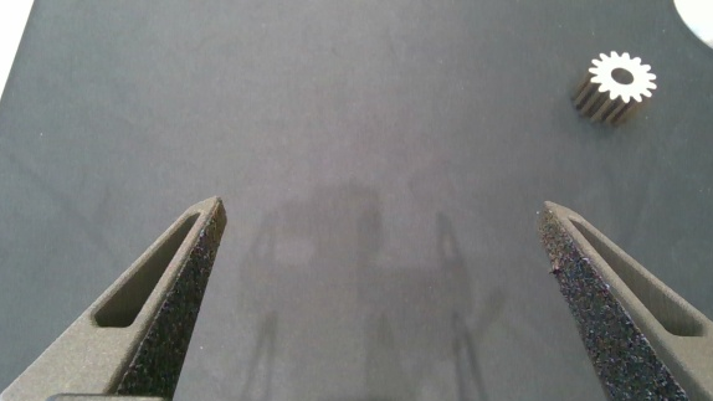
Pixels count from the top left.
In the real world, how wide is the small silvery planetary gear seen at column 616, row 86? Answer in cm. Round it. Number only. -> 4
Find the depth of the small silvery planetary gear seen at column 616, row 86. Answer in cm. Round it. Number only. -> 26
